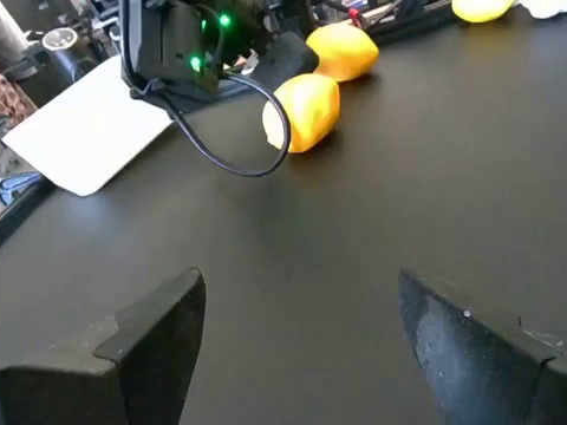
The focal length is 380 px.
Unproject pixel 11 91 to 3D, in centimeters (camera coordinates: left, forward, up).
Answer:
(277.6, 376.7, 123.5)

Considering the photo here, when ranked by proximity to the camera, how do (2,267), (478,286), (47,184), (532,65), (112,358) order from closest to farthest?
(112,358)
(478,286)
(532,65)
(2,267)
(47,184)

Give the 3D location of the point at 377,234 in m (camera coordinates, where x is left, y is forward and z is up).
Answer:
(-0.055, 0.227, -0.013)

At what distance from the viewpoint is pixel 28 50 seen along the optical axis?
338.3cm

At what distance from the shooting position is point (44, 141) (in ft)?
1.426

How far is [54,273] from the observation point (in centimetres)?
33.1

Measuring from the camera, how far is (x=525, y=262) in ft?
0.587

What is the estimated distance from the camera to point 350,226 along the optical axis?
0.241 m

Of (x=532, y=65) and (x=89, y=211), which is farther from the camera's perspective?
(x=89, y=211)

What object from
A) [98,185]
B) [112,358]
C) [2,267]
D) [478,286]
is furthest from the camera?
[98,185]

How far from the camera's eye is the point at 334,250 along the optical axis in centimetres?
22.9

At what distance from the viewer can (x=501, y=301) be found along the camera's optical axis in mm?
169

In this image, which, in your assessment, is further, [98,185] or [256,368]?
[98,185]

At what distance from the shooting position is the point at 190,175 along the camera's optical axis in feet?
1.256

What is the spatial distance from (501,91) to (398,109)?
77mm

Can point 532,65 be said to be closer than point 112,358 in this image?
No

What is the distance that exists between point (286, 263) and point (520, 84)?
0.749ft

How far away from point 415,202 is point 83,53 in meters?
1.401

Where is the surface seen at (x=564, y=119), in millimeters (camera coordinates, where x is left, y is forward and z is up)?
(-178, 247, 59)

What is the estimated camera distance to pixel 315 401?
0.533ft

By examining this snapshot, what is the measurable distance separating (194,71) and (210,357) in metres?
0.203

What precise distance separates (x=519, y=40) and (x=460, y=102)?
0.356 ft

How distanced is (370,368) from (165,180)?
30.1 centimetres
